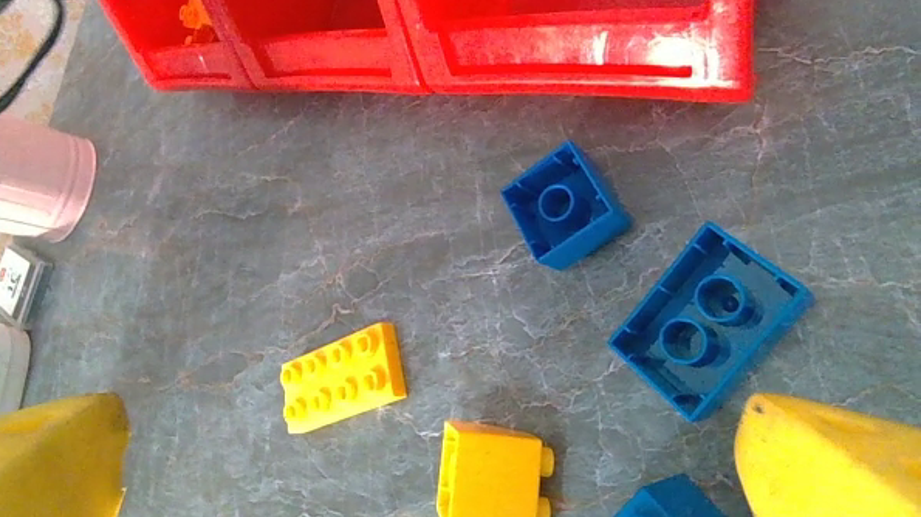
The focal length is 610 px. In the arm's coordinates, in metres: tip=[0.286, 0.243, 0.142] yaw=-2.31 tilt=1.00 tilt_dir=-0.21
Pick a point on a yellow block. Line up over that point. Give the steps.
Yellow block: at (496, 480)
Where the gripper would land: (683, 421)
Error right in the image ≈ -0.055 m
Error up in the image ≈ -0.017 m
Image right, in the arm's axes = (cos(yaw), sin(yaw)) = (cos(-2.31), sin(-2.31)) = (-0.674, -0.739)
Image up, in the arm's axes = (-sin(yaw), cos(yaw)) = (0.739, -0.674)
Move = error right × image right + error up × image up = -0.055 × (-0.674, -0.739) + (-0.017) × (0.739, -0.674) = (0.025, 0.052) m
Goal = tip + move = (0.286, 0.243) + (0.025, 0.052) = (0.311, 0.295) m
Length of the move = √(0.025² + 0.052²) = 0.058 m
Lined up to begin with (within 0.02 m)? 0.058 ≥ 0.02, so no
